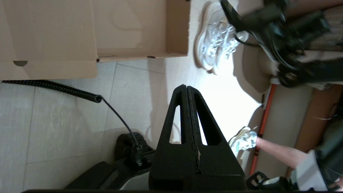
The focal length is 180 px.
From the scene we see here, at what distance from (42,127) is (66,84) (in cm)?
14.0

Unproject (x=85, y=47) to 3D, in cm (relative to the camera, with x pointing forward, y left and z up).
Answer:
(44.4, 21.7, 12.3)

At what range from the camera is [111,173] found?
43.4 cm

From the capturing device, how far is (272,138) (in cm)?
158.1

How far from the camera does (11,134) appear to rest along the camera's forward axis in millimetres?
463

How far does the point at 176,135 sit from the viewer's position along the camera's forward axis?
0.861 metres

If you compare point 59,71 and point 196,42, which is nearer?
point 59,71

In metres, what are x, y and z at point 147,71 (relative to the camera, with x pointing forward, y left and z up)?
(0.675, 0.091, 0.095)

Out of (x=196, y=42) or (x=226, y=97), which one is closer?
(x=196, y=42)

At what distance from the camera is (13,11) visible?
39.6 cm

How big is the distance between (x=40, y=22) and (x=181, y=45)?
40.3 centimetres

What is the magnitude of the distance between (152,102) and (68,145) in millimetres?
329

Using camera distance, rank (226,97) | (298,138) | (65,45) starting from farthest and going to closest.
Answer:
(298,138) → (226,97) → (65,45)

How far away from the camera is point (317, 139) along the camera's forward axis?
52.15 inches

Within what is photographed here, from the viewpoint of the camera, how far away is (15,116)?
18.12 inches

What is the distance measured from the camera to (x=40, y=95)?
0.482m

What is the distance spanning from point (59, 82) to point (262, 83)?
4.566ft
